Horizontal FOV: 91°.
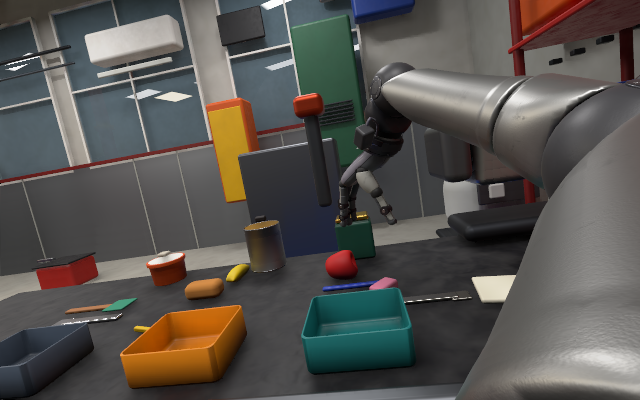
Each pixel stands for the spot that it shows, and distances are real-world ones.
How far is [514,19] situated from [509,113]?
201.5cm

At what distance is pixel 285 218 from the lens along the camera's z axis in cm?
289.8

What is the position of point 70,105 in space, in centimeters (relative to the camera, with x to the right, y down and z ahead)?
(-428.7, -162.4, 542.8)

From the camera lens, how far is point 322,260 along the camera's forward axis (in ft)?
2.585

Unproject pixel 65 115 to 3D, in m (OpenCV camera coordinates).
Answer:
(-4.404, -1.462, 5.467)

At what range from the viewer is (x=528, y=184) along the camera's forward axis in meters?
1.871

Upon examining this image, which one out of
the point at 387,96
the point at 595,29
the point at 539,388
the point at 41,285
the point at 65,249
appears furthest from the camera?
the point at 65,249

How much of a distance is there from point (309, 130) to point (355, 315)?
43.9 centimetres

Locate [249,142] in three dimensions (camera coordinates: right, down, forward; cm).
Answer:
(-99.7, -81.3, 446.9)

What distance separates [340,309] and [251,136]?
4.346 metres

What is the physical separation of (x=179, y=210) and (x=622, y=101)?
5847 mm

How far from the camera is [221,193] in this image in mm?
5279

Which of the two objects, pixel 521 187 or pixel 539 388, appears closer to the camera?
pixel 539 388

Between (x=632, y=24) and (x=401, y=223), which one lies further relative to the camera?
(x=401, y=223)

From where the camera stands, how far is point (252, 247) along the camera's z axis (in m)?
0.769

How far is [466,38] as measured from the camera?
15.081ft

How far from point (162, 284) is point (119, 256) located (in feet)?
19.310

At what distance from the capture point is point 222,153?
14.769ft

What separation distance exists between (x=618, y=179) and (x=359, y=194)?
16.296 ft

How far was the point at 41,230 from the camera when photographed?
576.8cm

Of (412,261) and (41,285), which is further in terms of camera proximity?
(41,285)

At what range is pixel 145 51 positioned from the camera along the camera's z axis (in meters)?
4.799

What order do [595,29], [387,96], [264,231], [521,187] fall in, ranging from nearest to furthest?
[387,96] → [264,231] → [595,29] → [521,187]
